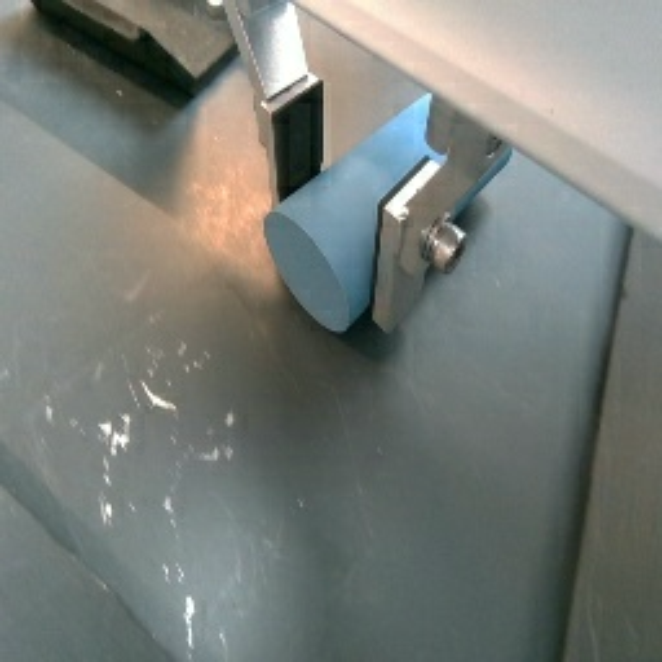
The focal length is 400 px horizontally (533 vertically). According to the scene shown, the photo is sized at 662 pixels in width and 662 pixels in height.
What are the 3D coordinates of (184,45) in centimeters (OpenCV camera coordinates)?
(-7.3, -11.3, 21.2)

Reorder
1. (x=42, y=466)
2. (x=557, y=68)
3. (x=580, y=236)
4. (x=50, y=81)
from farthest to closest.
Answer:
(x=50, y=81)
(x=580, y=236)
(x=42, y=466)
(x=557, y=68)

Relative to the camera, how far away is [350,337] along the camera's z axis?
0.491ft

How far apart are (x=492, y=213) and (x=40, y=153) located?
0.676ft

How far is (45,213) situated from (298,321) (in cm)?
11.3

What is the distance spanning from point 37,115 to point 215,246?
111 millimetres

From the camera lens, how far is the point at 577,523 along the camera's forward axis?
0.125 m

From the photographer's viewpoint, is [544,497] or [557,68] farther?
[544,497]

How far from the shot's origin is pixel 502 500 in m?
0.127

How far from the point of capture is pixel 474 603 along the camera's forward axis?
114 mm

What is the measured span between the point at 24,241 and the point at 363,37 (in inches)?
5.91

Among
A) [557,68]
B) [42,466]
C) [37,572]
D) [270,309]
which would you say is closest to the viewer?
[557,68]

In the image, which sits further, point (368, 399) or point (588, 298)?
point (588, 298)

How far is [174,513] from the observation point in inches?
4.73

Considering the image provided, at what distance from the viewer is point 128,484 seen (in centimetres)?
12.3

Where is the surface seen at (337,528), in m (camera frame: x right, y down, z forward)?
(0.004, 0.045, 0.121)

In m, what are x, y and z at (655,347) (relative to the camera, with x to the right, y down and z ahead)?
(0.112, 0.004, 0.135)

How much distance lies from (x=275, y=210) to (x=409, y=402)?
0.067 metres

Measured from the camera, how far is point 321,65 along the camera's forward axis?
0.224 meters

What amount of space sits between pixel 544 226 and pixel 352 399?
0.368ft

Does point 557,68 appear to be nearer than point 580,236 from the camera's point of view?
Yes

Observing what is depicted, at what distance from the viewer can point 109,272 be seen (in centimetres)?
15.6

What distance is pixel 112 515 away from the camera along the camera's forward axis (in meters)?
0.119
